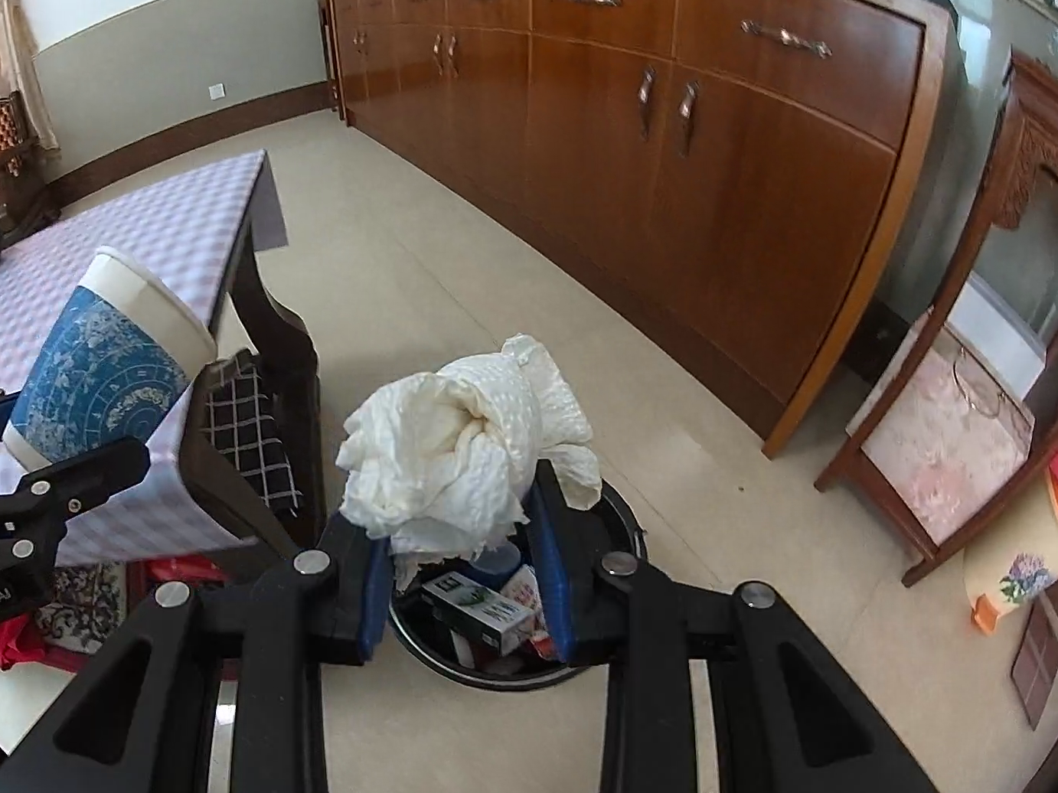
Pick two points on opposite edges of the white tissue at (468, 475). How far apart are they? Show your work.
Real span ≈ 4.1 cm
Opposite edges: (427, 373), (496, 544)
Span in the image = √((496 − 427)² + (544 − 373)²) = 184 px
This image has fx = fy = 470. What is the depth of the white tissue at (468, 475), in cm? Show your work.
Depth = focal length × real span / span in the image = 470 × 4.1 / 184 = 10.5 cm
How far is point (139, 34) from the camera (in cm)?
164.8
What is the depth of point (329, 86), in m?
2.42
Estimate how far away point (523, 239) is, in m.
1.22
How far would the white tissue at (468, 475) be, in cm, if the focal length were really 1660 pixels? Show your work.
Depth = focal length × real span / span in the image = 1660 × 4.1 / 184 = 37.0 cm
